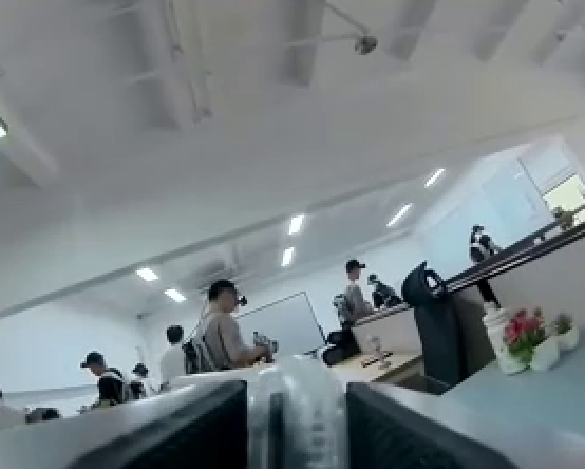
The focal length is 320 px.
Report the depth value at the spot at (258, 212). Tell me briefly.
It's 2.86m away.
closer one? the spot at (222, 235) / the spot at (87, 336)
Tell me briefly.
The spot at (222, 235), I think.
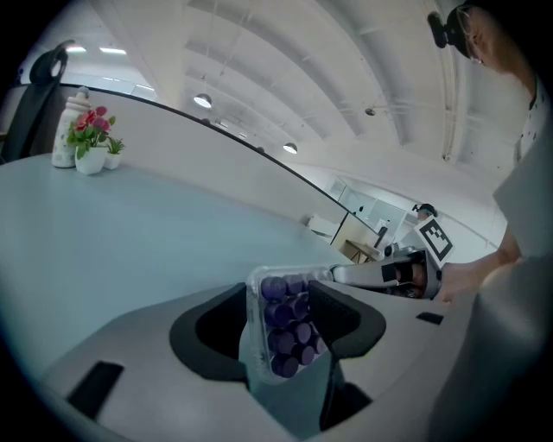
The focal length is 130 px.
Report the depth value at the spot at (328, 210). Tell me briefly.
It's 0.96m away.
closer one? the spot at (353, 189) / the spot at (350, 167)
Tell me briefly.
The spot at (350, 167), I think.
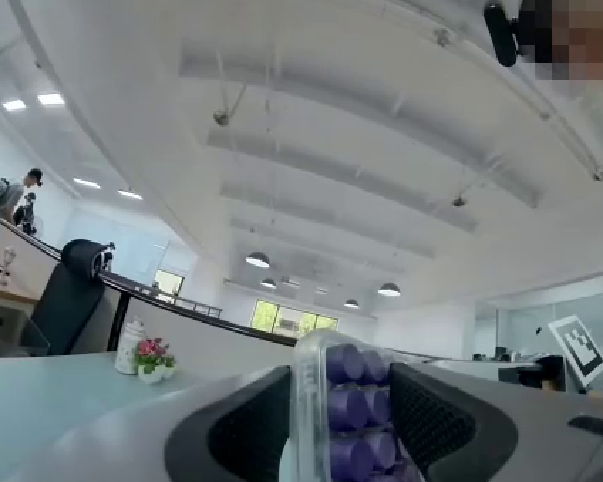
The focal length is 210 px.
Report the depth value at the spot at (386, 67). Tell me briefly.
It's 1.83m away.
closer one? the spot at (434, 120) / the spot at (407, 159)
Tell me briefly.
The spot at (434, 120), I think.
